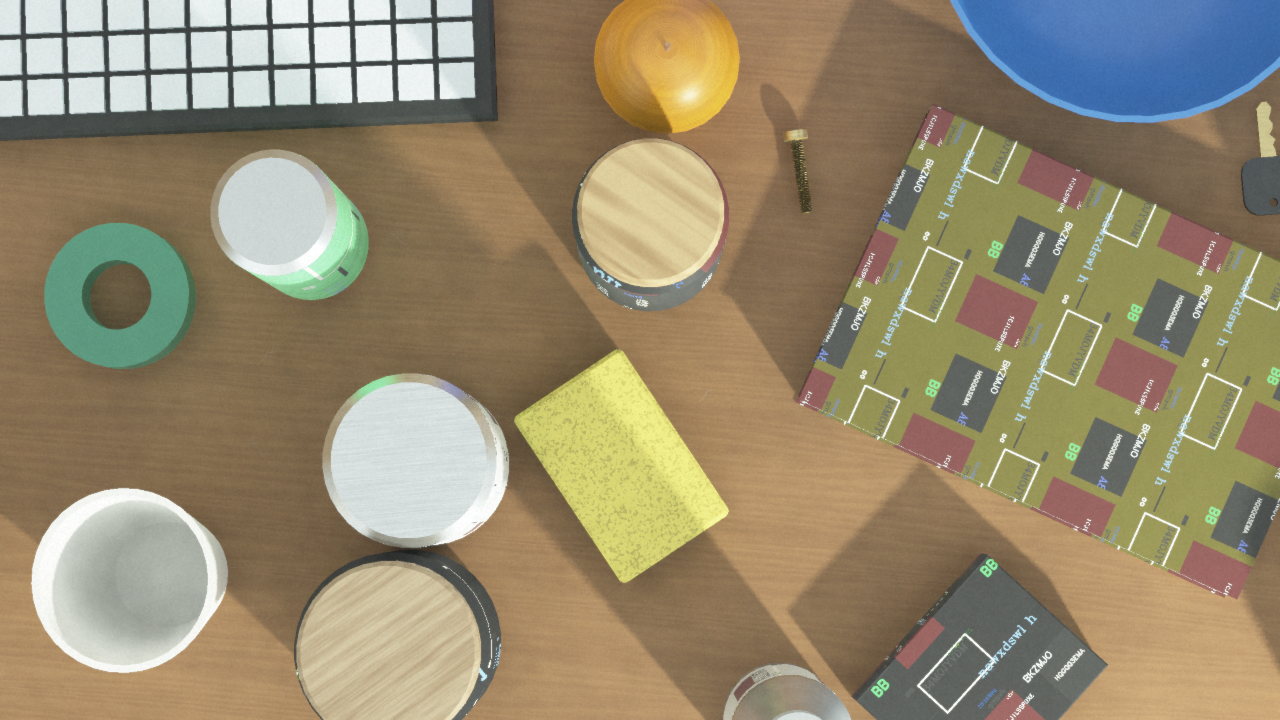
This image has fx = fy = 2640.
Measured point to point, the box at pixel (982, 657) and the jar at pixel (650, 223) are 26 centimeters apart.
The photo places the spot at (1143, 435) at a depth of 120 centimeters.
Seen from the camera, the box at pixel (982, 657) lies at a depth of 119 centimeters.
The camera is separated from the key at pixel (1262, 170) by 123 centimeters.
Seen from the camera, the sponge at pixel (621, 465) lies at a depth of 120 centimeters.
